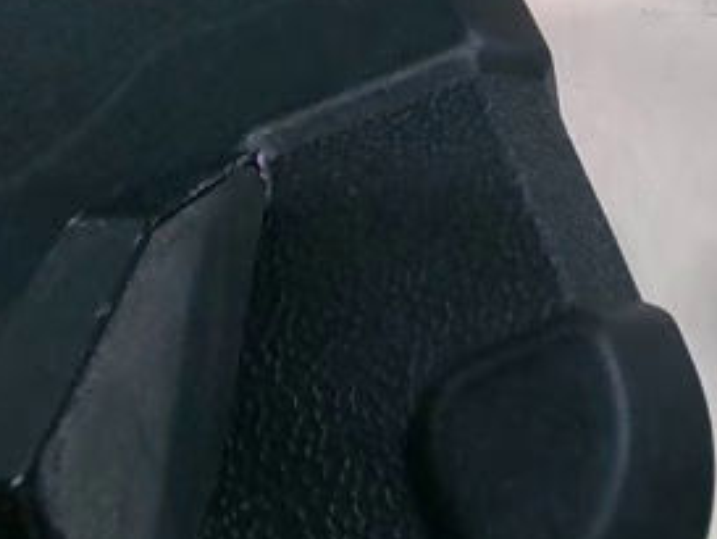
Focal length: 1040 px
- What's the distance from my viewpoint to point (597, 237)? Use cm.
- 10.4 cm
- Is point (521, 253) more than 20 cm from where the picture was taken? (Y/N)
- N
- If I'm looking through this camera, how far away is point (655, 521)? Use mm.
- 89 mm
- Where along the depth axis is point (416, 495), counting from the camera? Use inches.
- 3.7 in
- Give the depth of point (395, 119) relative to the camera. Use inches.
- 4.2 in
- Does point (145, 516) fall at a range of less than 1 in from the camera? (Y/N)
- N
